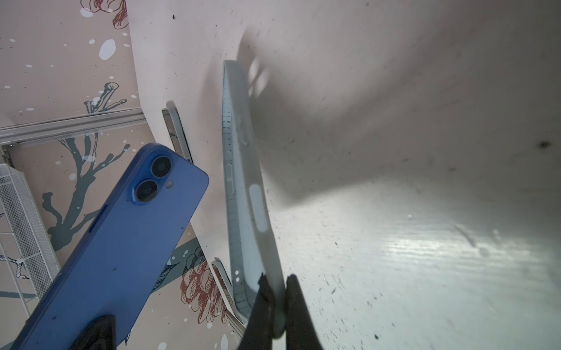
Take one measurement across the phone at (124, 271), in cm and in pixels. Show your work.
Actual span ≈ 6.3 cm
Edge pixels: (79, 241), (151, 289)
Span in the image = √((151 − 79)² + (289 − 241)²) = 87 px
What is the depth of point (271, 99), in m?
0.14
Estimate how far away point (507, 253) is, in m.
0.07
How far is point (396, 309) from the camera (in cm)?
11.7
